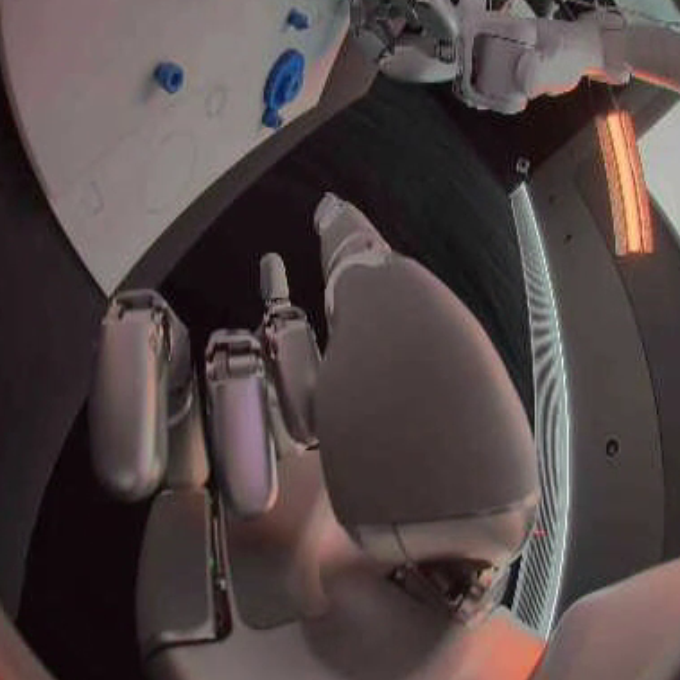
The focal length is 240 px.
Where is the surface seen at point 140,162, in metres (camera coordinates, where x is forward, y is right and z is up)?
(0.118, -0.143, 0.097)

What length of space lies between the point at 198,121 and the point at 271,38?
3.72 inches

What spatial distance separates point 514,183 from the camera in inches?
81.22

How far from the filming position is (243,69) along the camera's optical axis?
147 mm

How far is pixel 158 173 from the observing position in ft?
0.465

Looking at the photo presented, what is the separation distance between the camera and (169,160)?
0.476 ft

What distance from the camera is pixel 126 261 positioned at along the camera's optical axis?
6.36 inches

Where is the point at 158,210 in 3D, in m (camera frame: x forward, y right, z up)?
(0.170, -0.166, 0.089)

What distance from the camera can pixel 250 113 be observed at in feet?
0.678

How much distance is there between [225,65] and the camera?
12.7cm

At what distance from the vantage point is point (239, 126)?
0.674 feet

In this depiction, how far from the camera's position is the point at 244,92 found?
0.173 metres

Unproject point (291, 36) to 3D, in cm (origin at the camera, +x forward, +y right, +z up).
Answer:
(16.4, -5.1, 24.6)
